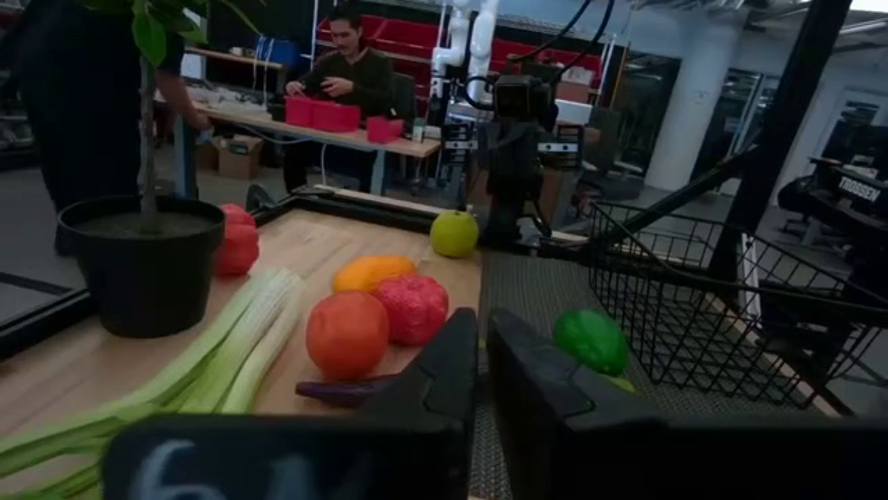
Horizontal alignment with the dark purple eggplant requires moving which way, left or right?
Left
Horizontal alignment with the orange round fruit at column 347, row 331 requires moving which way, left or right?
Left
What's the remaining forward stroke to the dark purple eggplant?
7.4in
find the forward offset of the orange round fruit at column 347, row 331 from the fingertips along the tool axis
8.4in
